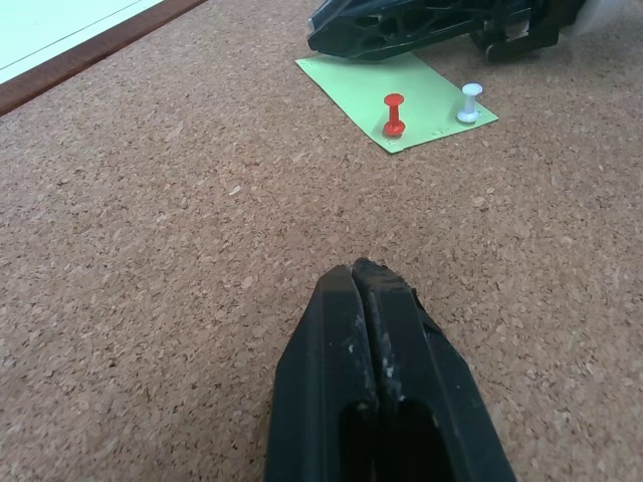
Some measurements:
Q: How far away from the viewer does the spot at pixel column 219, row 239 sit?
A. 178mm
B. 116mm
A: B
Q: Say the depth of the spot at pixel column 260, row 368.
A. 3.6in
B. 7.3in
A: A
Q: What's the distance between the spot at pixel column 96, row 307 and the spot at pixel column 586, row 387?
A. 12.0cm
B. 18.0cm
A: A
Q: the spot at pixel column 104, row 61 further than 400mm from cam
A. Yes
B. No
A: B
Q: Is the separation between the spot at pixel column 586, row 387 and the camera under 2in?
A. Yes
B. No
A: B
